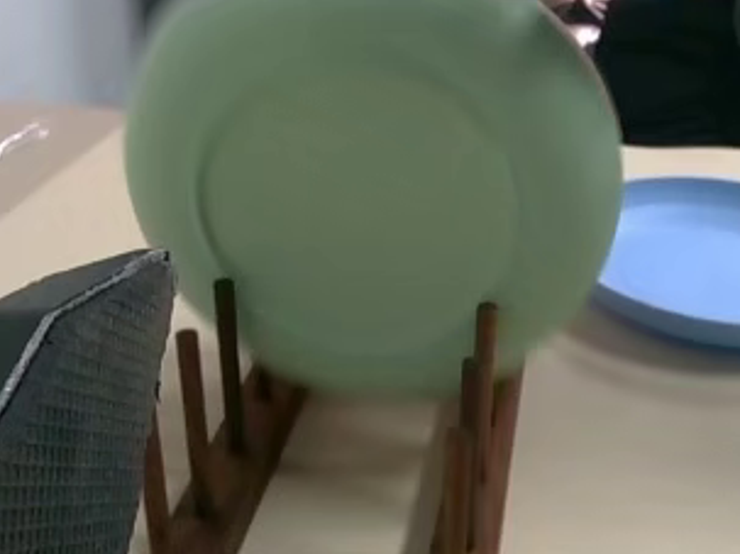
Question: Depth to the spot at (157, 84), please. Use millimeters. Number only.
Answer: 338

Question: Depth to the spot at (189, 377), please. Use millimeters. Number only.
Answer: 353

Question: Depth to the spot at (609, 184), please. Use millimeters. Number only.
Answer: 343

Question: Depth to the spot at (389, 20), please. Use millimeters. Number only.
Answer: 308

